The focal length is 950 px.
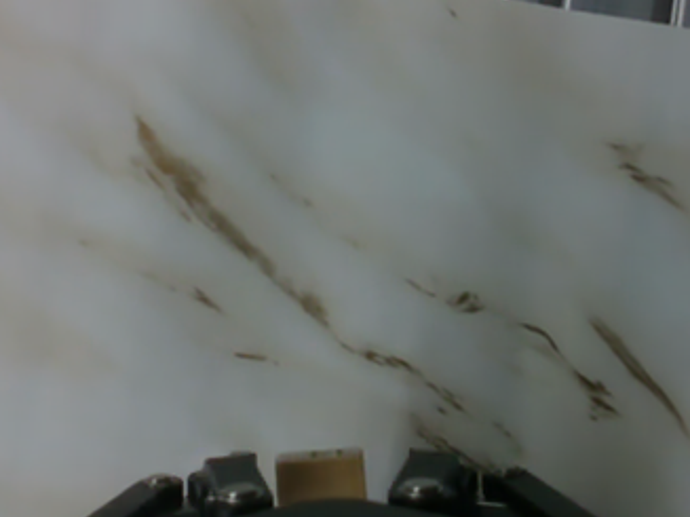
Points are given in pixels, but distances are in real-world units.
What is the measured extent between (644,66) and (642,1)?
0.02 metres

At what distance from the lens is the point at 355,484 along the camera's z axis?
26.2 centimetres

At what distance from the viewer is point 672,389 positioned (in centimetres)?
32.7

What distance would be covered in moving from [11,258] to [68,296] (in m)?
0.02

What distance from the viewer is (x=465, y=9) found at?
32.9 centimetres

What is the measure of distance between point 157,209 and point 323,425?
0.09 m

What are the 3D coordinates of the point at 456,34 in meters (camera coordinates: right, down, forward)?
(0.039, -0.078, 0.329)

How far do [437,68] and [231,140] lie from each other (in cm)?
7.6

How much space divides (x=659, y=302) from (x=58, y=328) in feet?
0.68

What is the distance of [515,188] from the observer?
0.33 m

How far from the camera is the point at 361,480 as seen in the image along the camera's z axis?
263mm

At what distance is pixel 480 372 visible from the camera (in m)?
0.33

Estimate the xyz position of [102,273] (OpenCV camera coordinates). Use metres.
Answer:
(-0.084, 0.005, 0.329)

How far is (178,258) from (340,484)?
4.20 inches

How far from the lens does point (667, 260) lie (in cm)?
32.7

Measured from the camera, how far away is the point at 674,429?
12.85 inches

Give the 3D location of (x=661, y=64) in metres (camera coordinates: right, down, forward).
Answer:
(0.110, -0.068, 0.329)

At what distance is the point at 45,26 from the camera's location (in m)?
0.33
